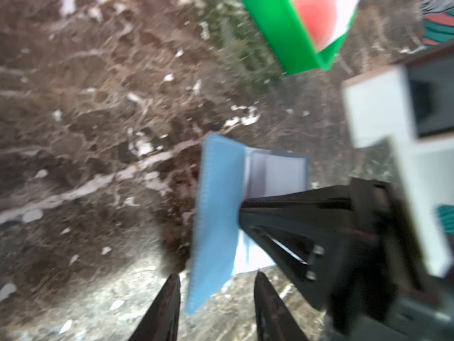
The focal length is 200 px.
- how far in front of the tool tip is the green tray near (284, 33), along the approach
- ~14.1 centimeters.
- For alignment with the green tray near (284, 33), how should the TCP move across and up or down in its own frame?
- Right 6.0 centimeters / up 11.1 centimeters.
